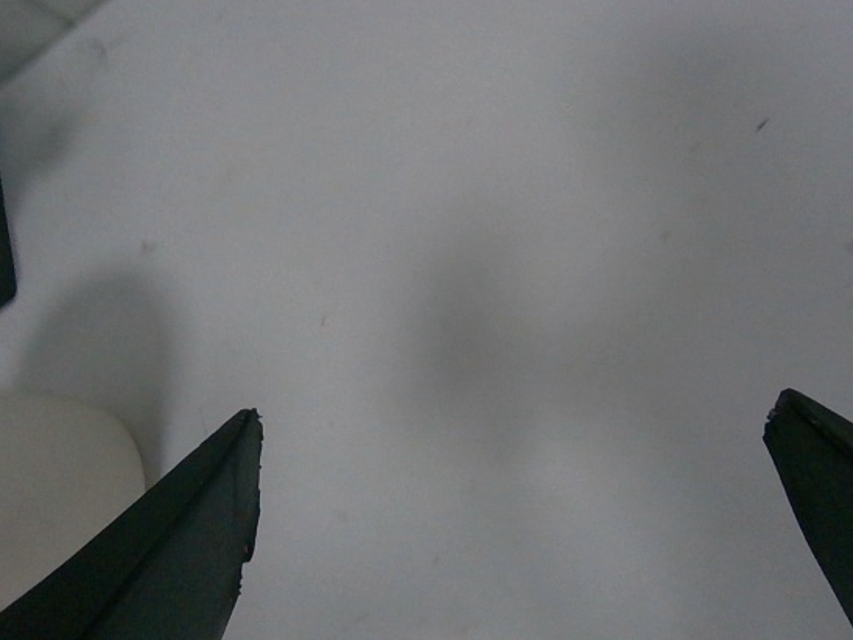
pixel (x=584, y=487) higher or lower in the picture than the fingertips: Lower.
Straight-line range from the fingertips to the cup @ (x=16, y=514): 0.163 m.
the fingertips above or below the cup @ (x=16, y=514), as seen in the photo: Above.
